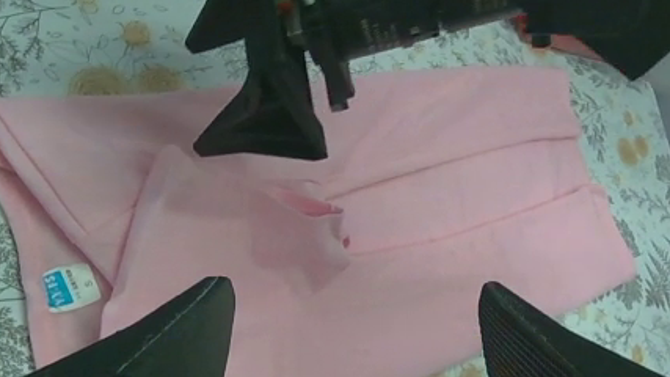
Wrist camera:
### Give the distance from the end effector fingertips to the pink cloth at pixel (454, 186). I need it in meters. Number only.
0.418

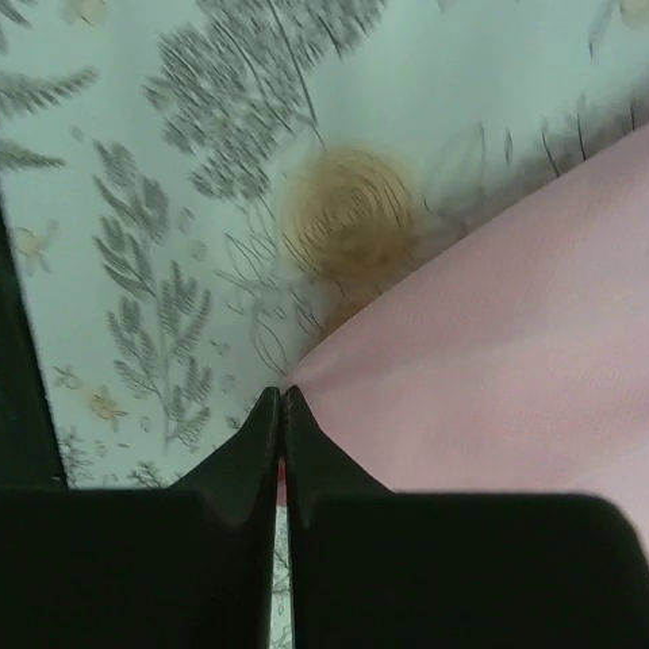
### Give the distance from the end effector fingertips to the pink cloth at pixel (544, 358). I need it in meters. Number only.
0.081

